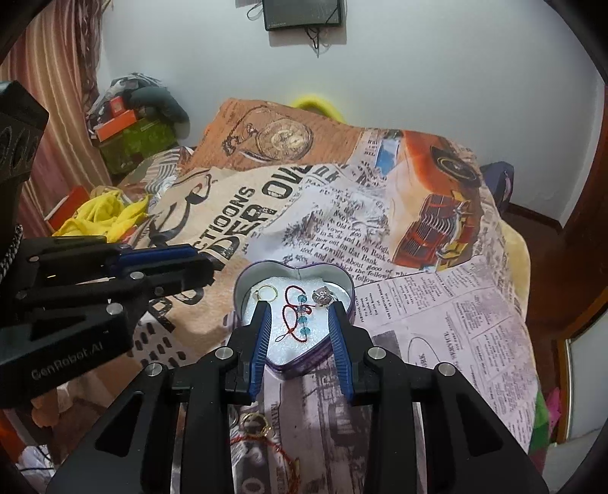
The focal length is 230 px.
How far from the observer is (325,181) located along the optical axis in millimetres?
314

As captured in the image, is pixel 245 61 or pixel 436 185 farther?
pixel 245 61

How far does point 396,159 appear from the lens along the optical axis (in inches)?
19.64

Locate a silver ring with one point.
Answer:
(323, 295)

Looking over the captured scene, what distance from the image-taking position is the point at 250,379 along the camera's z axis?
70mm

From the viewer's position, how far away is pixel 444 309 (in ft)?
0.603

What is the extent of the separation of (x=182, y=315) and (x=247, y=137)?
1.416 feet

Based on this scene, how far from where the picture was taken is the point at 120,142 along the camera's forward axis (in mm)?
1056

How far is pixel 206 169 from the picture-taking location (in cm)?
47.6

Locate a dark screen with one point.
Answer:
(304, 13)

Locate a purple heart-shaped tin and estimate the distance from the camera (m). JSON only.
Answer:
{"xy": [351, 294], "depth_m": 0.180}

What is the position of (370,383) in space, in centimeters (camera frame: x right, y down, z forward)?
(2.4, 4.4, 6.6)

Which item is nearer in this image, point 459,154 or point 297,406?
point 297,406

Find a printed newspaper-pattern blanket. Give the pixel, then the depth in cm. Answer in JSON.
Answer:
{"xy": [436, 304], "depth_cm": 19.0}

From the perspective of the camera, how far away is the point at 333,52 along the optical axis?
0.872 meters

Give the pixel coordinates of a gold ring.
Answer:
(268,291)

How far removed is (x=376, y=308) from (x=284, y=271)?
3.55 inches

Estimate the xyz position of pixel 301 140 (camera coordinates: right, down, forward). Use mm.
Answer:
(12, -251, 491)

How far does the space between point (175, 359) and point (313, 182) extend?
0.864 feet

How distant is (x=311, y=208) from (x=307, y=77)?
3.814ft

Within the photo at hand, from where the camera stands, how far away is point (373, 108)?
41.38 inches

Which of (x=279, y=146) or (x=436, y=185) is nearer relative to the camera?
(x=436, y=185)
